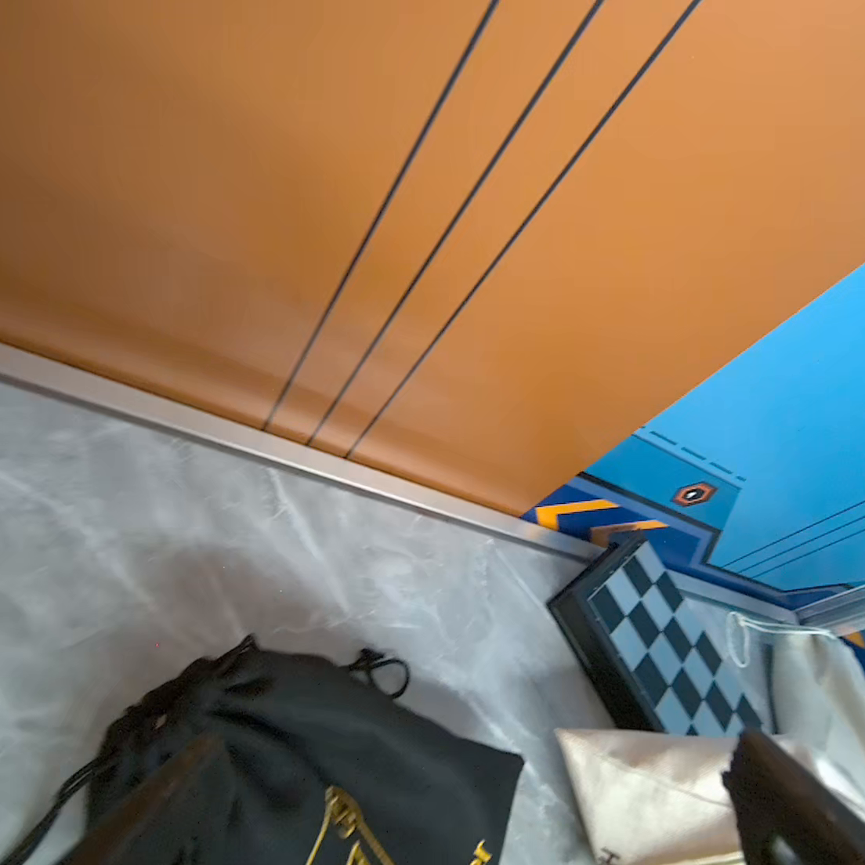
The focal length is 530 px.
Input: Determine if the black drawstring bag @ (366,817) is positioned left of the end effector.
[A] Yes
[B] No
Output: A
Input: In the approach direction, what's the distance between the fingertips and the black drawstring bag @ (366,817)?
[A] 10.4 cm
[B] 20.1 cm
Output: A
